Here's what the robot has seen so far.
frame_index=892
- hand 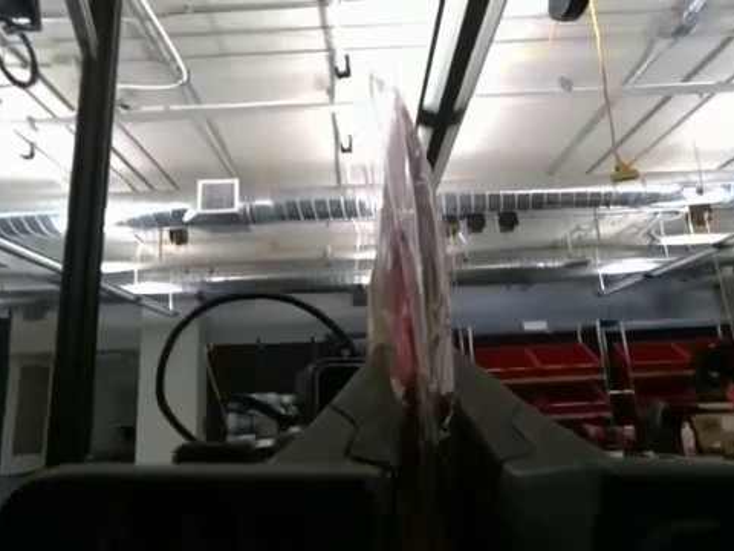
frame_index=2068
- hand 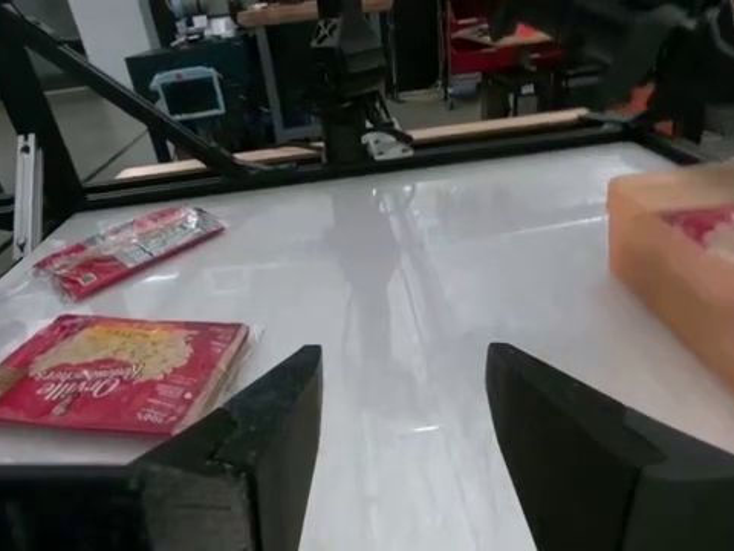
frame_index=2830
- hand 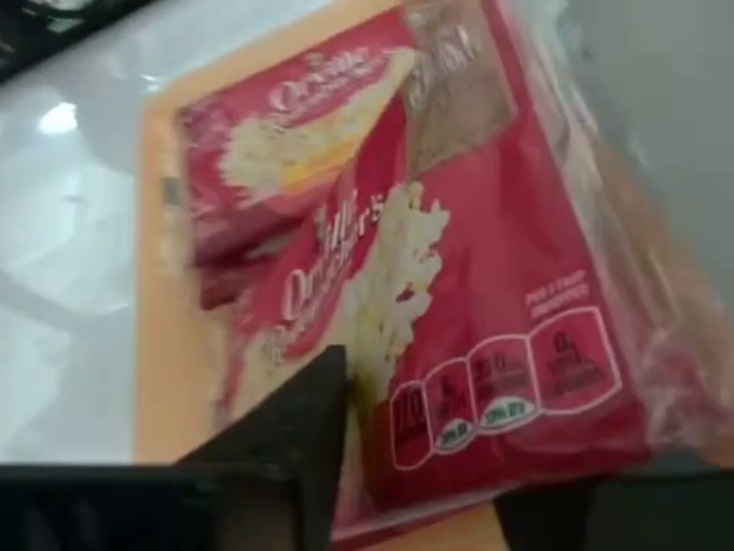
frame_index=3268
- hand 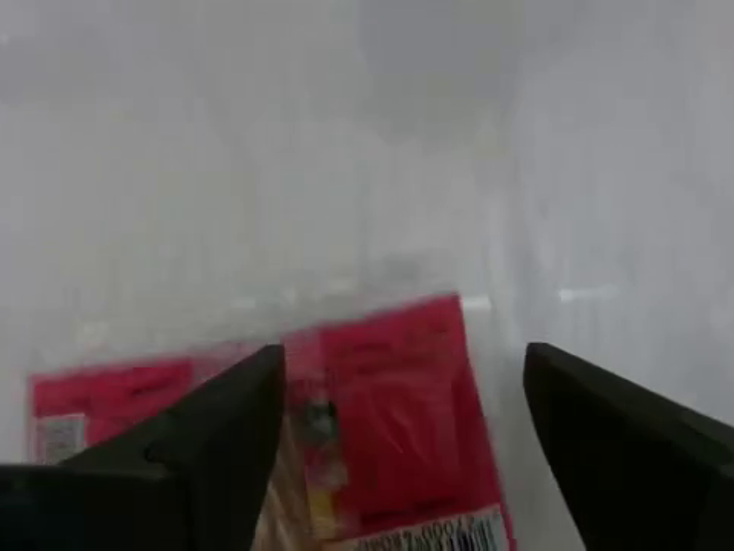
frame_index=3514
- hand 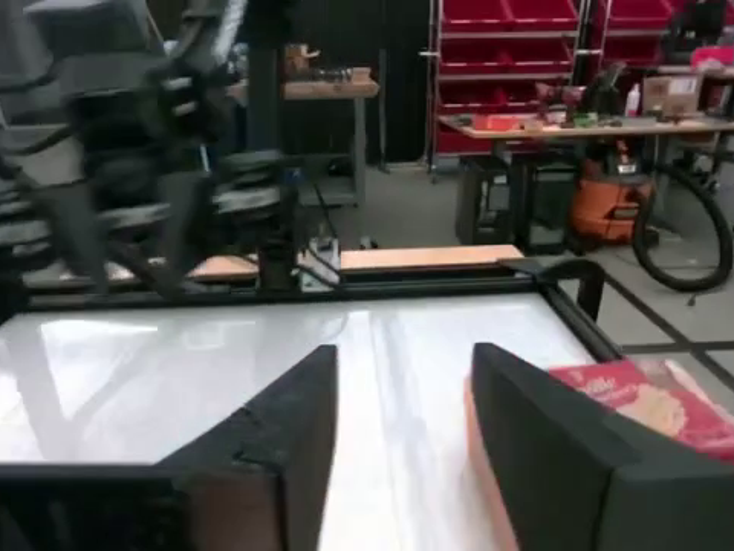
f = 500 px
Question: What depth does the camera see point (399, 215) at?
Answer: Approx. 339 centimeters.

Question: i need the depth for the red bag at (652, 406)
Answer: Approx. 36 centimeters.

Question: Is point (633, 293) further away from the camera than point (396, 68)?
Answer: No.

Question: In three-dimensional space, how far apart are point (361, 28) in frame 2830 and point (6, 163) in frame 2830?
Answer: Approx. 38 centimeters.

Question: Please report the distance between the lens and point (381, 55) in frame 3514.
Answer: Approx. 425 centimeters.

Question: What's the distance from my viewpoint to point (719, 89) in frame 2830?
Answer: Approx. 24 centimeters.

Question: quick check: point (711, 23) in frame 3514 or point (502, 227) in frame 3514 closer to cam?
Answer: Point (502, 227) in frame 3514.

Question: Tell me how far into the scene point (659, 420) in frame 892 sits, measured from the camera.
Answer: Approx. 323 centimeters.

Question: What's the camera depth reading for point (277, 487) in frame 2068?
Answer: Approx. 7 centimeters.

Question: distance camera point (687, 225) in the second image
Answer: Approx. 35 centimeters.

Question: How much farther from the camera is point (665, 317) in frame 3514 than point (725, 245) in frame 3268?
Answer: 214 centimeters.

